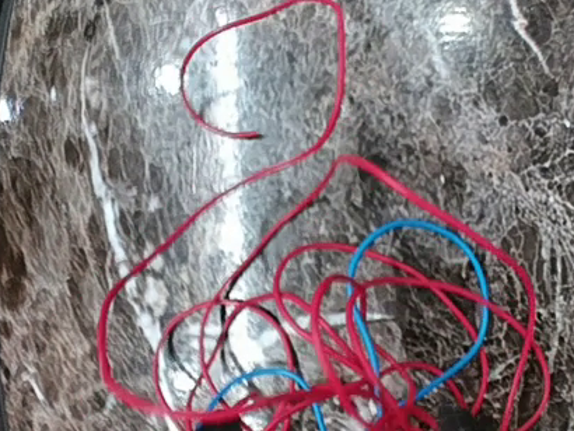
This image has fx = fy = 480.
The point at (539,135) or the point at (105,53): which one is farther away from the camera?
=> Probably the point at (105,53).
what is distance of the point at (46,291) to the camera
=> About 7.4 in from the camera.
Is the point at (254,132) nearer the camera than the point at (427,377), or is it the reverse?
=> The closer one is the point at (427,377).
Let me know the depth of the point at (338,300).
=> It's 6.0 in away.
